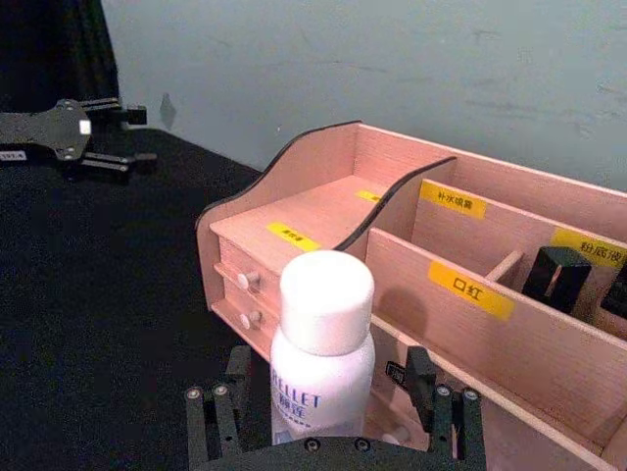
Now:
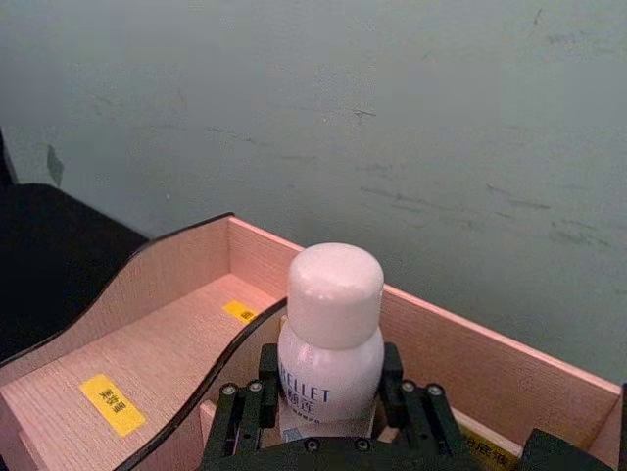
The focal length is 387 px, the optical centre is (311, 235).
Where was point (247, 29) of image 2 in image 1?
out of view
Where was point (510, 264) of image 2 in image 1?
[611, 159]
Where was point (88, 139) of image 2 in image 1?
[205, 83]
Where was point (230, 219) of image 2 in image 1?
[359, 125]
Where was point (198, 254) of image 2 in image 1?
[334, 151]
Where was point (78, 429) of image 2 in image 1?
[275, 247]
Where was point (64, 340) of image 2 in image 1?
[247, 199]
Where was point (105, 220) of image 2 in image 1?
[214, 155]
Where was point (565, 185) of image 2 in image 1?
out of view
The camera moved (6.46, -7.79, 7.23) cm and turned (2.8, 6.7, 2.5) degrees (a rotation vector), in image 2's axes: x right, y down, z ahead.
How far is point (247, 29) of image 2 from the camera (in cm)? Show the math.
Match in image 1: out of view, so can't triangulate
Estimated depth ≈ 33.6 cm
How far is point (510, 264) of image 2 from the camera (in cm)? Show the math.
Match in image 1: (611, 159)
Lens distortion: small
With the camera's turn undone = (611, 159) rotated by (-2.8, -6.7, -2.5) degrees = (539, 173)
Shift in y = 173 − 264 = -91 px
Pixels from centre = 173 − 235 = -62 px
Depth = (focal length × move down − pixels from centre × move ahead) / shift = (387 × (-7.79) − (-62) × 7.23) / (-91) = (-3014.73 − (-448.26)) / (-91) = -2566.47 / (-91) = 28.2 cm
